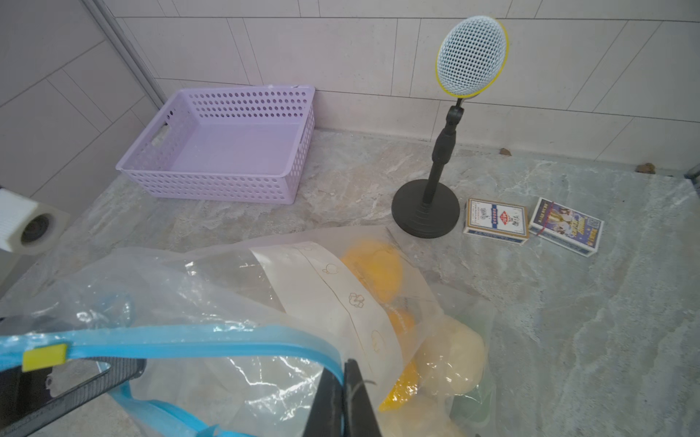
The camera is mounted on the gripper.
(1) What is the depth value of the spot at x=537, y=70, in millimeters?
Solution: 401 mm, roughly.
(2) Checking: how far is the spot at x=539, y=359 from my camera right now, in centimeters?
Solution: 31.2 cm, roughly.
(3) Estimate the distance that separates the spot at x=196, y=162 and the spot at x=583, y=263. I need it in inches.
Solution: It's about 29.9 in.
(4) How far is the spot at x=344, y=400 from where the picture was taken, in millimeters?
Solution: Roughly 73 mm from the viewpoint.
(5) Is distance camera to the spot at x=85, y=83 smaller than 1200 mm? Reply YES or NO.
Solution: YES
